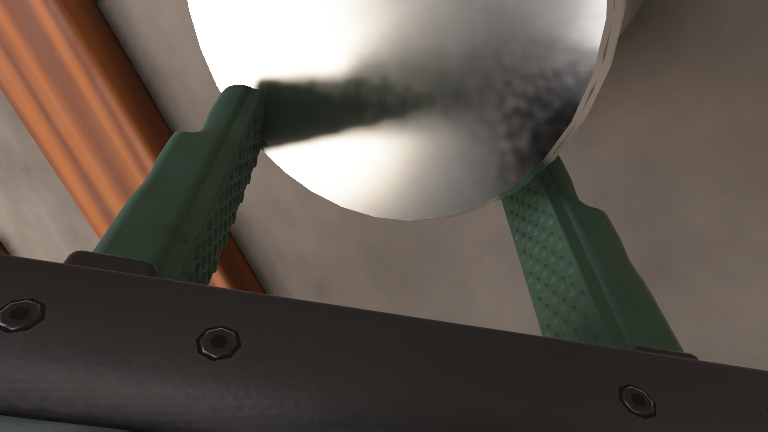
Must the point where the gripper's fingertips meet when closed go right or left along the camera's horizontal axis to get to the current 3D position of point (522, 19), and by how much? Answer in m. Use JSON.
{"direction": "right", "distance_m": 0.025}

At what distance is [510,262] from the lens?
293mm

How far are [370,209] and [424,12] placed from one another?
0.05 m

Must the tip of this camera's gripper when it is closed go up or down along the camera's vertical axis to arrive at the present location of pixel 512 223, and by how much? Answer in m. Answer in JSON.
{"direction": "down", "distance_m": 0.022}

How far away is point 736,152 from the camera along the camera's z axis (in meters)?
0.21

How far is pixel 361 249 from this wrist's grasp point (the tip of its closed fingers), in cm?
19.8

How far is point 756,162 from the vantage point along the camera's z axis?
21.3cm

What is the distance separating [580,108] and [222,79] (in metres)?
0.10

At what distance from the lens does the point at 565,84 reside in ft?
0.34

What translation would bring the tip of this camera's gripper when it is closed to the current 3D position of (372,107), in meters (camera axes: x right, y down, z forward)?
(-0.005, -0.006, -0.024)

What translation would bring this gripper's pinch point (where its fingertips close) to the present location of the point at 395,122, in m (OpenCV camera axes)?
(0.001, -0.003, -0.025)

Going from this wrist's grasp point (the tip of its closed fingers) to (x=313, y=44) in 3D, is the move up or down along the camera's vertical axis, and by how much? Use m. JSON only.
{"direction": "up", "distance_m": 0.021}

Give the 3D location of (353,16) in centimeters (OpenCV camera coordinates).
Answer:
(-0.7, -4.5, 11.9)

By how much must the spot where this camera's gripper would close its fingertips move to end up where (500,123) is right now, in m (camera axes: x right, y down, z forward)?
(0.023, 0.000, -0.038)

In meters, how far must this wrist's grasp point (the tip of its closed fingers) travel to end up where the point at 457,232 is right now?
0.16

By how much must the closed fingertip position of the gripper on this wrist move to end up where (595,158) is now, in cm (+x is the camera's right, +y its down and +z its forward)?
(9.5, -0.7, 9.2)

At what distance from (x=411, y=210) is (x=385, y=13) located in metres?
0.05

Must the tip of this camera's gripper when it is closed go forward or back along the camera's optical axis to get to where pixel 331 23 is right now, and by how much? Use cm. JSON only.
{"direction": "back", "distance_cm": 2.9}

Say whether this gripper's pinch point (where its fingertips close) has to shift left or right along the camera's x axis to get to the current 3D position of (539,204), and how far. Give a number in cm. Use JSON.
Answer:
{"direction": "right", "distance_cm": 3.6}

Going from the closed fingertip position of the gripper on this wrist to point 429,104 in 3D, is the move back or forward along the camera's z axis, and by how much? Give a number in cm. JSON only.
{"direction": "back", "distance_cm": 3.2}
